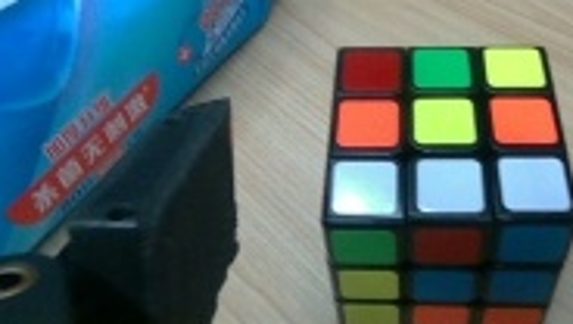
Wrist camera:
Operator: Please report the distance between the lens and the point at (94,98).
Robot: 20.9 centimetres
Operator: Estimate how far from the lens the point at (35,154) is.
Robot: 19.8 centimetres
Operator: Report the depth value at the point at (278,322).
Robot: 19.5 centimetres
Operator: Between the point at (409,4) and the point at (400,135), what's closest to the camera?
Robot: The point at (400,135)
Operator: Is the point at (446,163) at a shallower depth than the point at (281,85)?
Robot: Yep
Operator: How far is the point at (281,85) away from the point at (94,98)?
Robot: 7.1 centimetres
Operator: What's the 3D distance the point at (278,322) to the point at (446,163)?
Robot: 7.4 centimetres
